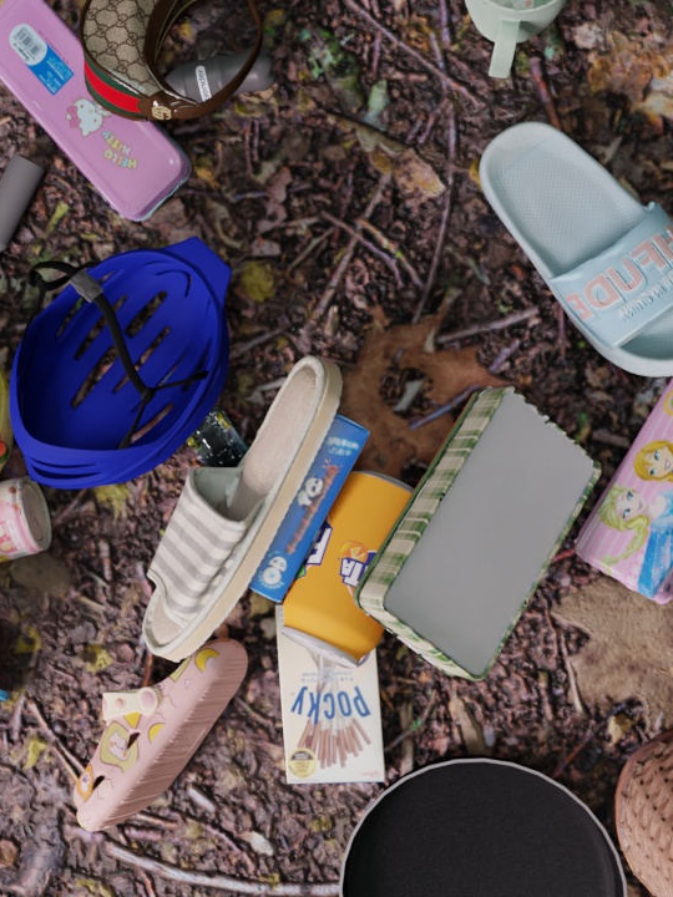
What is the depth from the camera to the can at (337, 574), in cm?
89.6
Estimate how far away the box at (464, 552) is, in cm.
86.6
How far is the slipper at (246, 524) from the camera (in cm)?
89.6
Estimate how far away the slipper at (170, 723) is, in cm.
94.6
